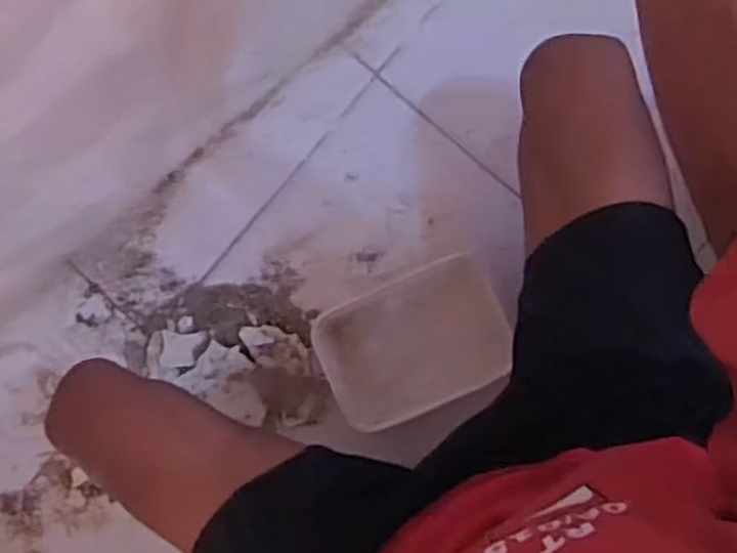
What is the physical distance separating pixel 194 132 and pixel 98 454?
0.36m

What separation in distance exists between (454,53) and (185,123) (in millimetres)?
314

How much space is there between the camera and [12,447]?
937 mm

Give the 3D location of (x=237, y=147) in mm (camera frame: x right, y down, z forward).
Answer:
(-152, -150, 907)

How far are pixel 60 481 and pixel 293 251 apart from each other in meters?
0.40

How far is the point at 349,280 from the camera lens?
0.89 meters

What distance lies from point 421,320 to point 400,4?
361 millimetres

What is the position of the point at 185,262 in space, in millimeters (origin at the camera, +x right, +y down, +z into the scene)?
(-215, -16, 913)

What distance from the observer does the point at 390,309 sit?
871 mm

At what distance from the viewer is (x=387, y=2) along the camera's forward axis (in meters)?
0.89

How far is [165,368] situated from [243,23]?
41.0 centimetres

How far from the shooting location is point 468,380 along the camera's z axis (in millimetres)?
849

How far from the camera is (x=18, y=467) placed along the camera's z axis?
94.0cm

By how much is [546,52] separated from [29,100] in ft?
1.37

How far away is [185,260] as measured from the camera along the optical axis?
2.997 feet

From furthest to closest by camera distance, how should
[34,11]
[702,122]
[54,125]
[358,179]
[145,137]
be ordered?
1. [358,179]
2. [145,137]
3. [54,125]
4. [34,11]
5. [702,122]

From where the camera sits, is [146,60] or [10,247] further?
[10,247]

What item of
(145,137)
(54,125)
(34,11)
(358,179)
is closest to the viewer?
(34,11)

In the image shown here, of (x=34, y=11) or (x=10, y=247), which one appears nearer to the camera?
(x=34, y=11)

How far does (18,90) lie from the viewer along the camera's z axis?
22.19 inches

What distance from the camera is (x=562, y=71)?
0.65m

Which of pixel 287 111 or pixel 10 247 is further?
pixel 287 111

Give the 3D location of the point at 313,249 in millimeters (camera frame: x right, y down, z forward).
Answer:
(-63, -31, 894)
